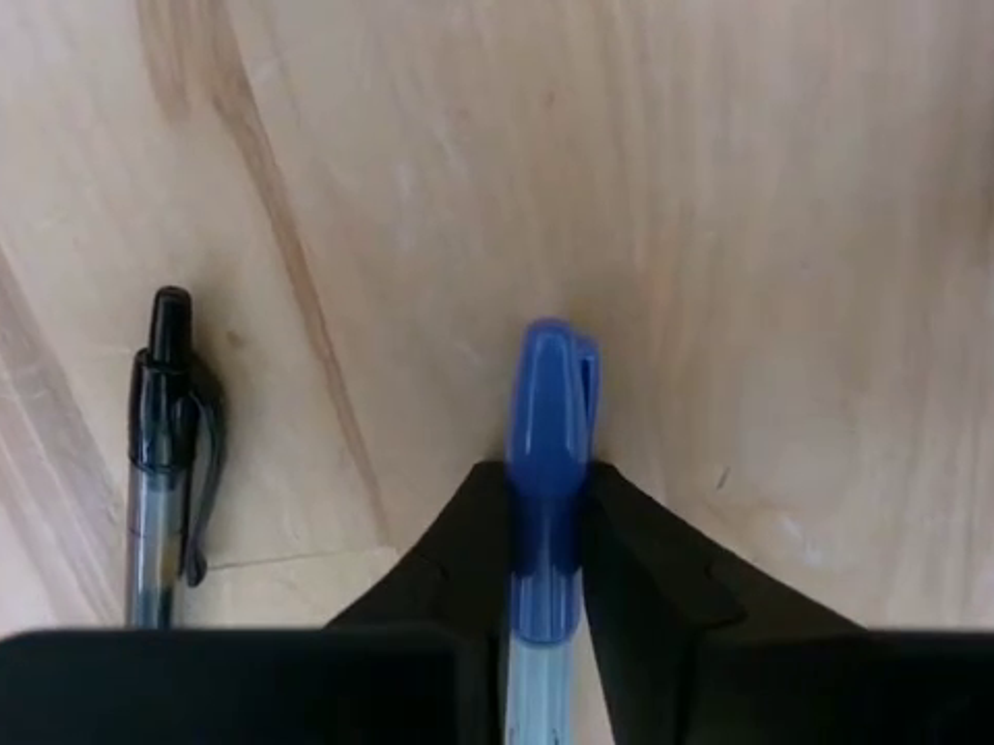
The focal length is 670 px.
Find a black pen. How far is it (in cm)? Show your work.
Pixel: (177, 404)
Opposite edges: (128, 457), (221, 459)
Apparent size = sqrt((221 - 128)^2 + (459 - 457)^2) = 93 px
Actual size ≈ 1.4 cm
Distance = focal length * actual size / apparent size = 670 * 1.4 / 93 = 10.1 cm
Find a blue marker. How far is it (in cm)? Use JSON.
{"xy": [556, 404], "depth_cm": 9.4}
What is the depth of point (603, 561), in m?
0.085
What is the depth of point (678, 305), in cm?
9.4
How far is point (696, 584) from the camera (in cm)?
6.6
